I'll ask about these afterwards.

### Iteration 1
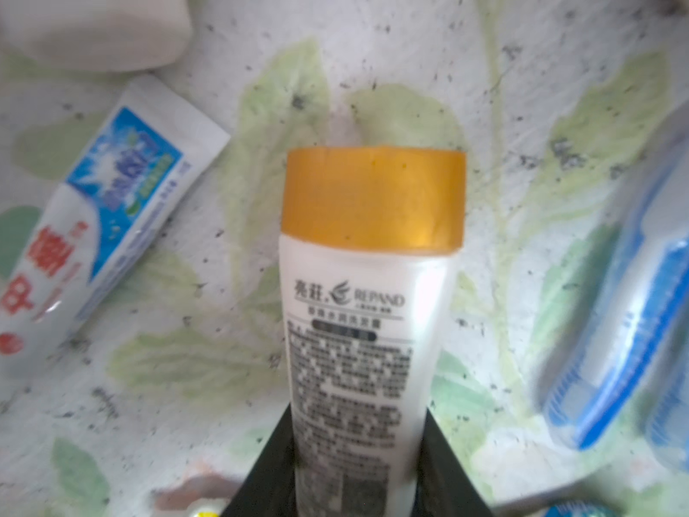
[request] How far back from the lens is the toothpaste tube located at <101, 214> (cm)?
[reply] approximately 8.4 centimeters
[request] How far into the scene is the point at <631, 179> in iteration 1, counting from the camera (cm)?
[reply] approximately 8.8 centimeters
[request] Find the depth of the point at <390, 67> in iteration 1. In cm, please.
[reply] approximately 8.2 centimeters

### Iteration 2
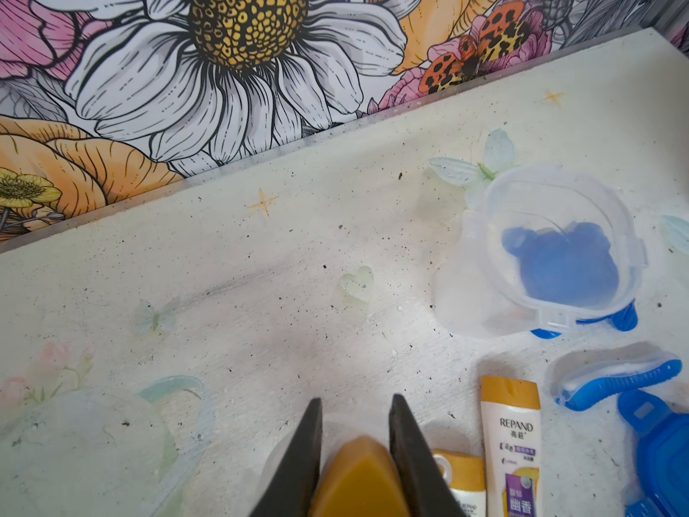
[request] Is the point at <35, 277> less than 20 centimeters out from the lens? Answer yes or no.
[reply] no
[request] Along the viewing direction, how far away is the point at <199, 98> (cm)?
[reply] approximately 28.8 centimeters

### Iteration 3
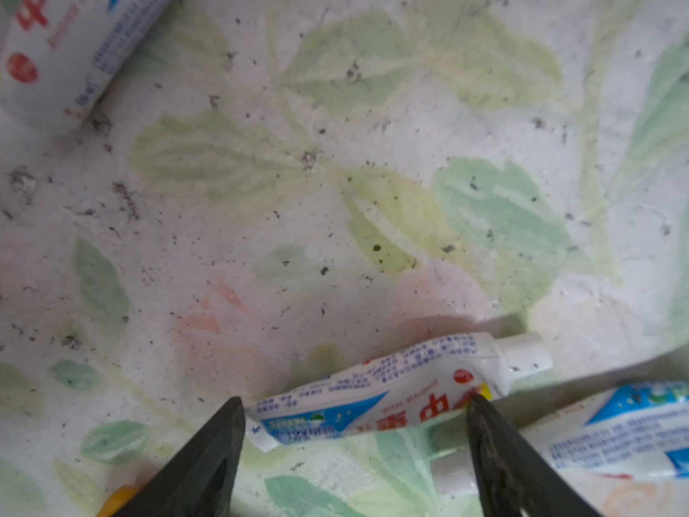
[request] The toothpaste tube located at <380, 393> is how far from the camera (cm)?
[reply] approximately 9.3 centimeters
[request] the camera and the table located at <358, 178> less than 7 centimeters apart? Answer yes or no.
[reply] no
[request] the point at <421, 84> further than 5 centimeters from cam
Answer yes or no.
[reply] yes
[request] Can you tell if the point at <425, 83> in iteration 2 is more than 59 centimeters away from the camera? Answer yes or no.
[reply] no
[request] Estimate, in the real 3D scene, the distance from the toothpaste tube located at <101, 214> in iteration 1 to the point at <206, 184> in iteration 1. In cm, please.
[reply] approximately 2.8 centimeters
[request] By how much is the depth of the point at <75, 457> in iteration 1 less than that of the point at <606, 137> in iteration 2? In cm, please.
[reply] 20.8 centimeters
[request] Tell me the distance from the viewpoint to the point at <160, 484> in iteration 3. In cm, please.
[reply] approximately 6.6 centimeters
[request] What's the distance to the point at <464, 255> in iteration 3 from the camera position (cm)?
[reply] approximately 9.0 centimeters
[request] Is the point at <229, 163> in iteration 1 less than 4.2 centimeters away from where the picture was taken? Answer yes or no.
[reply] no
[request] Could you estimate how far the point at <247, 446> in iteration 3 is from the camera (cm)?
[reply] approximately 12.1 centimeters
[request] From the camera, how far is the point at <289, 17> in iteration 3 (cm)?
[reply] approximately 7.9 centimeters
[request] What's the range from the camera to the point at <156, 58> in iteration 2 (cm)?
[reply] approximately 24.8 centimeters
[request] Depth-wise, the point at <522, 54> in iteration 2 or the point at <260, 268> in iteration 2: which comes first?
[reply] the point at <260, 268> in iteration 2
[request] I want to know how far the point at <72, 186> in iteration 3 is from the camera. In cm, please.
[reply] approximately 10.0 centimeters
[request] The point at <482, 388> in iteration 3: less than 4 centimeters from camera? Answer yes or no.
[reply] no
